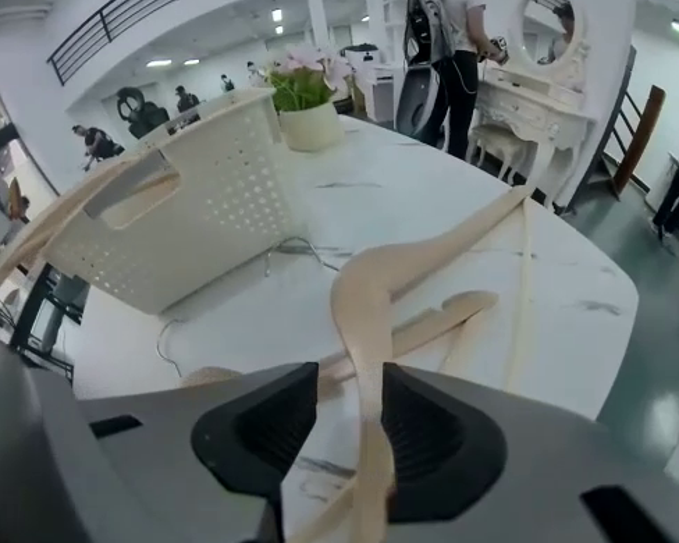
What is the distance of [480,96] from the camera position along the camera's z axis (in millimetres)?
955

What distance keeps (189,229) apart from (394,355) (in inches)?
7.60

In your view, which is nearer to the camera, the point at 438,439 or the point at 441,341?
the point at 438,439

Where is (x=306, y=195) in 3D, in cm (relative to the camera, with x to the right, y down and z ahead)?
(-4.7, -10.6, 28.3)

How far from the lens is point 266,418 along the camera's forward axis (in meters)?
0.066

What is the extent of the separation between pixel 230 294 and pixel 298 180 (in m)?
0.203

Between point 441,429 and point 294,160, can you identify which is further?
point 294,160

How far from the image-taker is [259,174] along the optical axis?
158 mm

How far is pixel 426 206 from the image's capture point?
229 mm

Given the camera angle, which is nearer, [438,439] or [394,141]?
[438,439]

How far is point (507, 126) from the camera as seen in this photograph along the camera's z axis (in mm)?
944

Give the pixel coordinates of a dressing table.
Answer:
(541,105)

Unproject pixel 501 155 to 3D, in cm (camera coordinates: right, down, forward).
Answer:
(117.9, -84.9, 115.7)

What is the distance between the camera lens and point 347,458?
11.3cm

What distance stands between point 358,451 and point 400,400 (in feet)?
0.217

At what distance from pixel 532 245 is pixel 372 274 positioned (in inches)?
7.12

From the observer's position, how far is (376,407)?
123 mm

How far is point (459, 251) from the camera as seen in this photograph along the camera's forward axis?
18.2 centimetres
